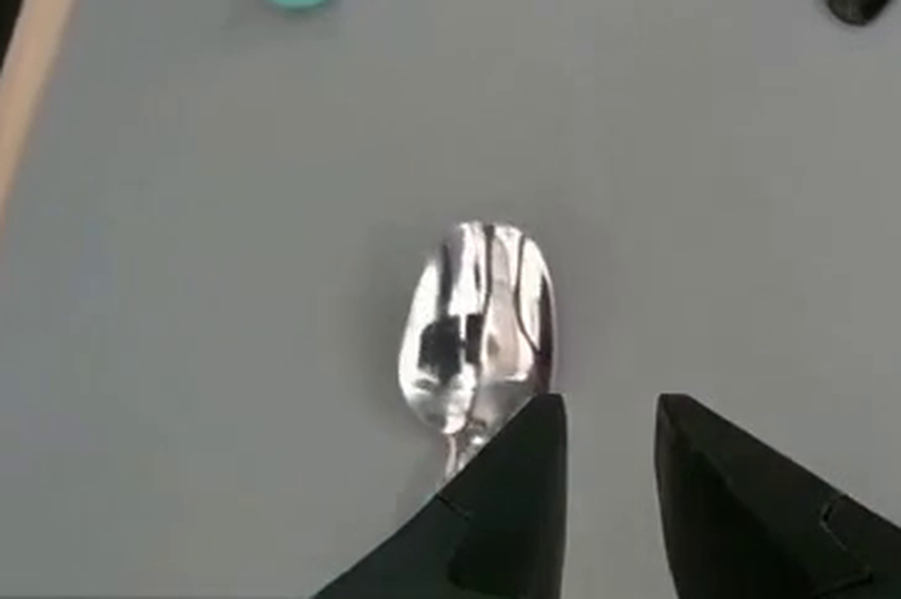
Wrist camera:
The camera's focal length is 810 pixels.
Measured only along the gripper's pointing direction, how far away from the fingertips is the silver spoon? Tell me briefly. Roughly 3.8 inches ahead of the tips.
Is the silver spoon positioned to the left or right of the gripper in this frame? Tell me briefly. Hmm, left.
